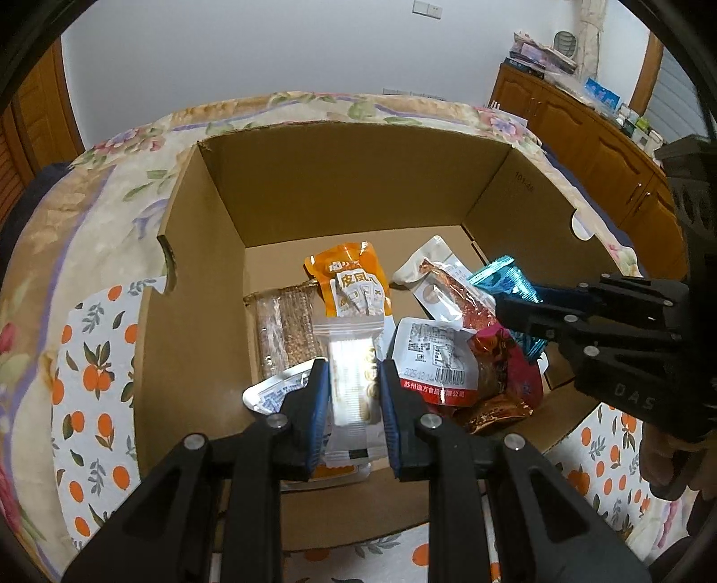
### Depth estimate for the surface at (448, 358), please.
0.184 m

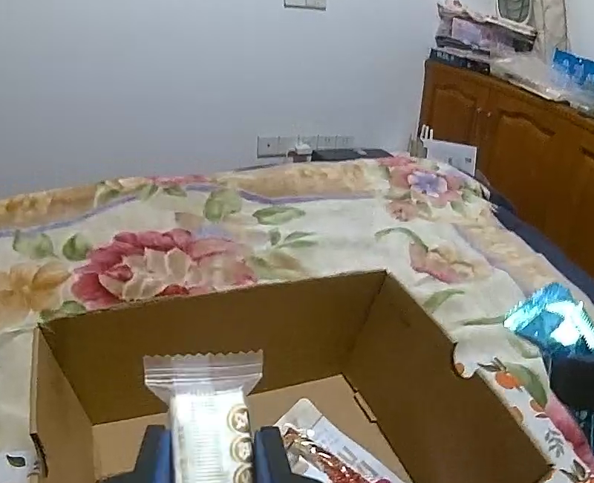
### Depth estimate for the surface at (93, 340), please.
0.323 m

